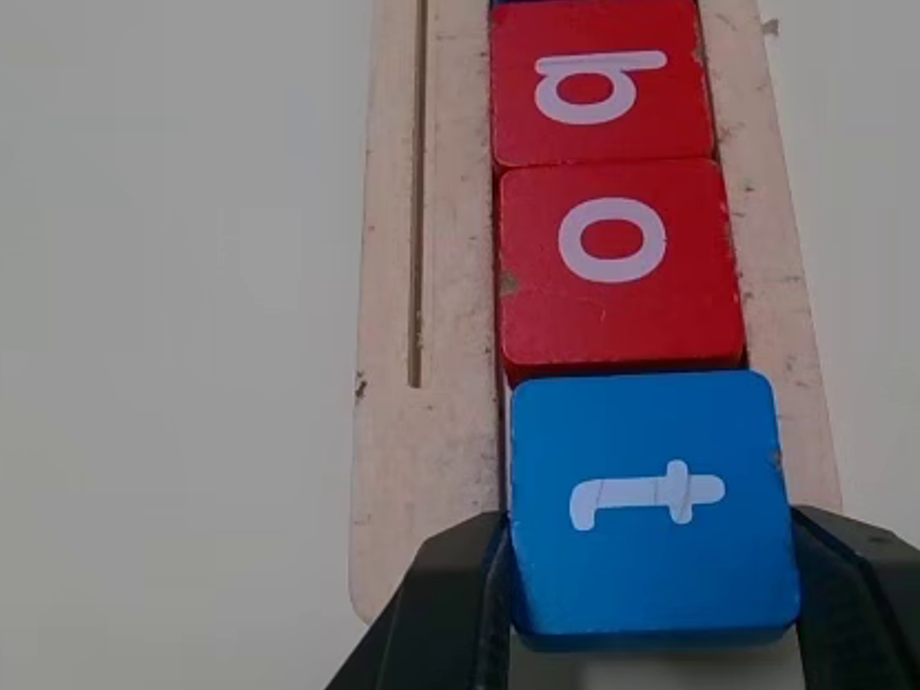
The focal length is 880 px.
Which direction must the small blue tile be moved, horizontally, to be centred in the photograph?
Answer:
Left
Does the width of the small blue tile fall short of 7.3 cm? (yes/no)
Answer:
Yes
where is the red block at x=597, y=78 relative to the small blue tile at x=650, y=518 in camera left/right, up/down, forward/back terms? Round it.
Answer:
Left: 0 cm, up: 6 cm, forward: 3 cm
